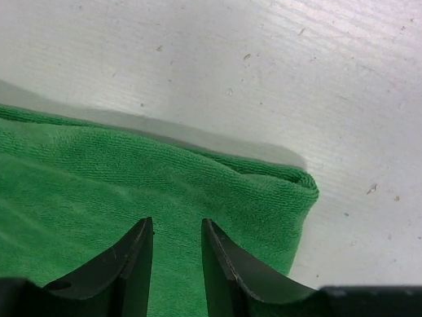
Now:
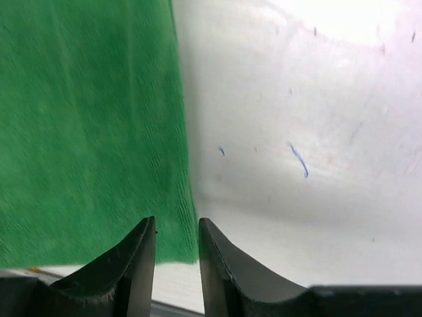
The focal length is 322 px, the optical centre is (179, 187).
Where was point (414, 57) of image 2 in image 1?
hidden
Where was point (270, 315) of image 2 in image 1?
on the gripper
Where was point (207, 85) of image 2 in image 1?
hidden
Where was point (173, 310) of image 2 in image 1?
out of view
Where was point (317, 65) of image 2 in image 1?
hidden
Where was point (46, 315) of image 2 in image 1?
on the gripper
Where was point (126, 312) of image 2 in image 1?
on the gripper
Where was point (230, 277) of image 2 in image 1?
on the gripper
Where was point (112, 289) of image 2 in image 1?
on the gripper
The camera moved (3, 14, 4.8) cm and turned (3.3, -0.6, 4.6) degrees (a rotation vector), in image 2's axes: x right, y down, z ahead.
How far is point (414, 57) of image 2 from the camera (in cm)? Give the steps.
Match in image 1: hidden, so can't triangulate
Estimated depth ≈ 15.7 cm
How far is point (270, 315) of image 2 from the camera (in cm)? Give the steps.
Match in image 1: it moves with the camera, so can't triangulate
Estimated depth ≈ 4.5 cm
